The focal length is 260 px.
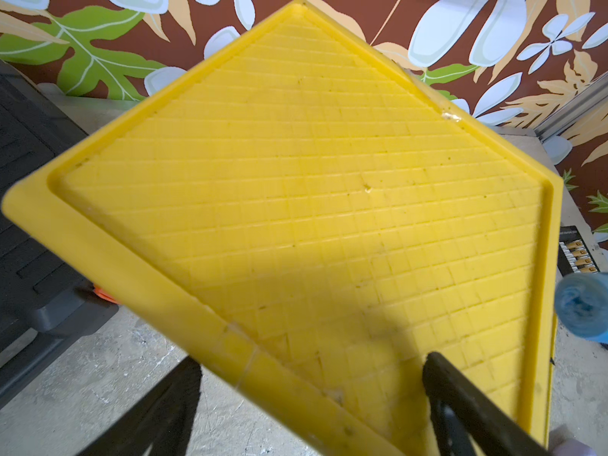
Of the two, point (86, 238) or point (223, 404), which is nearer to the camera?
point (86, 238)

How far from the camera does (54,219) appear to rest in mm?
84

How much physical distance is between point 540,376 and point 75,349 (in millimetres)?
356

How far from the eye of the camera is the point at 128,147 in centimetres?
10.4

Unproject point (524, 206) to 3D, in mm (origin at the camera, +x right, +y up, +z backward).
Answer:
(126, 11, -139)

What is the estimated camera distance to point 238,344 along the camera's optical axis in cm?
8.0

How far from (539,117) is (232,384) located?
31.66 inches

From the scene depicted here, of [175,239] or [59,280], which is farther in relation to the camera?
[59,280]

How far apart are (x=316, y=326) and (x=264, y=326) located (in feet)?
0.060

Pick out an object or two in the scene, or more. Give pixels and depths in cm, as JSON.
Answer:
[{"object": "small black connector strip", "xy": [577, 253], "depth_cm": 41.9}]

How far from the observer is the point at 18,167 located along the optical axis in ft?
0.770

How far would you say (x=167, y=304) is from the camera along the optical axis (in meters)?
0.081

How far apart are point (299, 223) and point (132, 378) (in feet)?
0.860

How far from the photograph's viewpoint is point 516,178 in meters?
0.147

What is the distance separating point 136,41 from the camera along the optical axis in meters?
0.328

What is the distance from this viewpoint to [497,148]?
0.150 metres

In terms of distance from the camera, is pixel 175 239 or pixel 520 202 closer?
pixel 175 239

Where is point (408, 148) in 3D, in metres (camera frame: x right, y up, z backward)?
(0.058, 0.041, -0.137)
